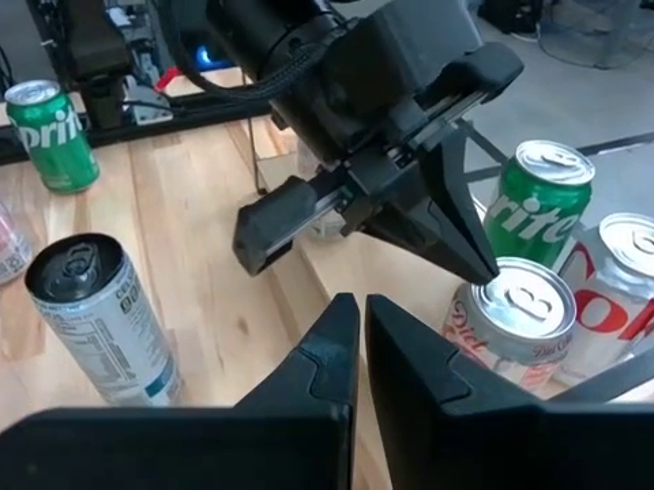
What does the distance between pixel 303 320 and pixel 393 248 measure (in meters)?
0.110

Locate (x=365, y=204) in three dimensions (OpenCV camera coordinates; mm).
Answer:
(18, -19, 205)

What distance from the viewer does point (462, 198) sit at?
222mm

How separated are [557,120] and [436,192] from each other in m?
2.493

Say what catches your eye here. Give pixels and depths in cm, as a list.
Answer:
- green can [547, 192]: 30.4 cm

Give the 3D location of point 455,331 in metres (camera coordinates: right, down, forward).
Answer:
(0.071, 0.047, 0.243)

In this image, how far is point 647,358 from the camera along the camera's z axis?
193 mm

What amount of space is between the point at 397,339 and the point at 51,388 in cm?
39.2

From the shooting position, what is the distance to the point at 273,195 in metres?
0.186

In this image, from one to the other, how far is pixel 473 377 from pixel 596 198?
213.6cm

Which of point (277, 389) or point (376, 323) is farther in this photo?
point (376, 323)

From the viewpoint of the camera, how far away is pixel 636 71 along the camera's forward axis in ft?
9.056

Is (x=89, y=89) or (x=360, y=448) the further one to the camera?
(x=89, y=89)

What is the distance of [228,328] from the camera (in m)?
0.414

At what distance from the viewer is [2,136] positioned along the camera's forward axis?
60.5 centimetres

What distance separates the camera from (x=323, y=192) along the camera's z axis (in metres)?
0.210

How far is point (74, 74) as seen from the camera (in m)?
0.544

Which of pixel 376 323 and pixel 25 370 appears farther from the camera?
pixel 25 370
